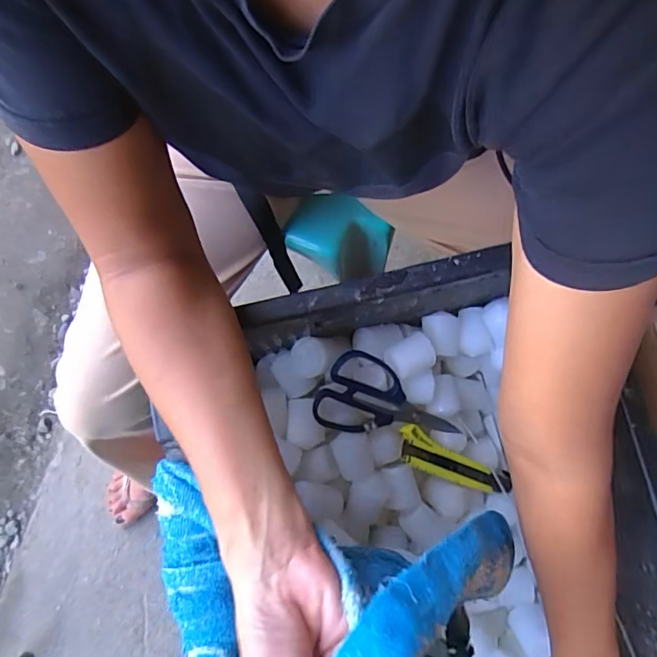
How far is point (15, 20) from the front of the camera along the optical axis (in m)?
0.207

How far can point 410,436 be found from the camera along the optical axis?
0.519 m

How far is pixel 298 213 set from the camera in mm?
605

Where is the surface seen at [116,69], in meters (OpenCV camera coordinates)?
(-0.102, -0.125, 0.240)

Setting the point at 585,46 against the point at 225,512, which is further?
the point at 225,512

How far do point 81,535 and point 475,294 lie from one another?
0.857m

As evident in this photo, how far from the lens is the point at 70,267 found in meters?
1.038

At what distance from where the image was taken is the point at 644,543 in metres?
0.410

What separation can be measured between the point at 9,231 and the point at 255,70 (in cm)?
101.0

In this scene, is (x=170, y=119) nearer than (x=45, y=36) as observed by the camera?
No

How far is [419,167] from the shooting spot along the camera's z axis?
0.303m

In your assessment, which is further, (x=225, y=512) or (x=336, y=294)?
(x=336, y=294)

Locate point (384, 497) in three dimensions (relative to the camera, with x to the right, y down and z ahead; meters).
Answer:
(0.057, 0.172, 0.510)

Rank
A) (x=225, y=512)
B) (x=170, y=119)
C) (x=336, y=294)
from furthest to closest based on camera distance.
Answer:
(x=336, y=294), (x=225, y=512), (x=170, y=119)

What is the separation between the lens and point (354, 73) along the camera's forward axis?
0.232 m

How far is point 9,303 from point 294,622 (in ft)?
3.208

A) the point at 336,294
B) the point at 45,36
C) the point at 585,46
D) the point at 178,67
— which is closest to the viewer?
the point at 585,46

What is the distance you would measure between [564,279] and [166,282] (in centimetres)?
23.6

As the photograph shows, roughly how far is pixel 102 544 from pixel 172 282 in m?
0.799

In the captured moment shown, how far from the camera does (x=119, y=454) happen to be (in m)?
0.559

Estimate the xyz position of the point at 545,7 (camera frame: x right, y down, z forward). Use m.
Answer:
(0.077, -0.113, 0.176)

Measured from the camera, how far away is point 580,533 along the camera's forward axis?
0.339 m

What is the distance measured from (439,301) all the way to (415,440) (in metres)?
0.146
